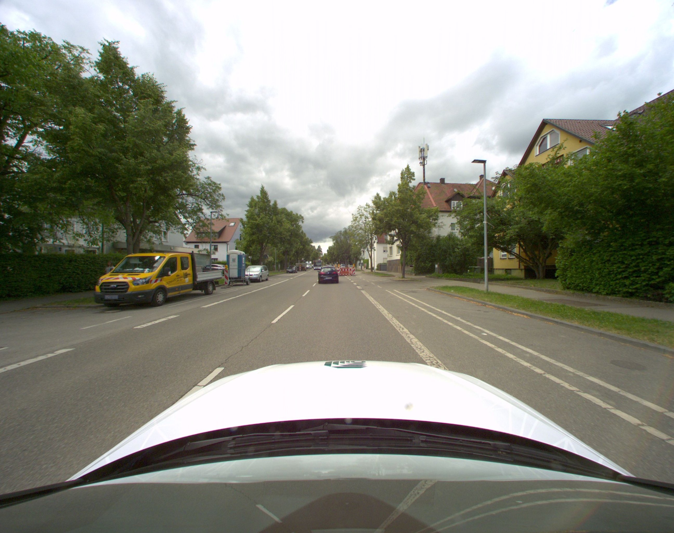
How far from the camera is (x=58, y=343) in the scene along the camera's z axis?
5.29m

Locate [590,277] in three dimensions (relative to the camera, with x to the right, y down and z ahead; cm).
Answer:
(939, 48, 952)

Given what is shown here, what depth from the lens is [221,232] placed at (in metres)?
56.5

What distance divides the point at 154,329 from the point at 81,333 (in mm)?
1734

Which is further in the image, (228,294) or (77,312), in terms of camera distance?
(228,294)

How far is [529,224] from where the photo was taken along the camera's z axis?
15706mm

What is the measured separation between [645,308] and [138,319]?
1493cm

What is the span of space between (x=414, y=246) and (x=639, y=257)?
18.5m

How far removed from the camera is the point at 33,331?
6.36 meters

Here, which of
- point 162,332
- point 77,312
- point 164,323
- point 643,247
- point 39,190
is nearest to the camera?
point 162,332

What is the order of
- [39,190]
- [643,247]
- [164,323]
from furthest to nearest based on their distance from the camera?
[39,190]
[643,247]
[164,323]

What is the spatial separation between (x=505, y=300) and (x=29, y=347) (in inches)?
509

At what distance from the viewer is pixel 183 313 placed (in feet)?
27.6

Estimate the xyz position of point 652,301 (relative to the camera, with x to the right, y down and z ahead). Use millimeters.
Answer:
(9529, 1096, 7723)

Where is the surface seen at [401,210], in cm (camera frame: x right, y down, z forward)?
(521, -468, 2196)

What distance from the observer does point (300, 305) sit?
9574mm

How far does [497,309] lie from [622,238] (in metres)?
4.84

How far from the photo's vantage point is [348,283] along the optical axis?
2073 centimetres

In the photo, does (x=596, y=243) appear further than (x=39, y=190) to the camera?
No

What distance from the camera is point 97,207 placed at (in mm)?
15146

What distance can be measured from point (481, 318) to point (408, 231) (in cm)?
1595

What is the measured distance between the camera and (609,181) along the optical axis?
7328 millimetres
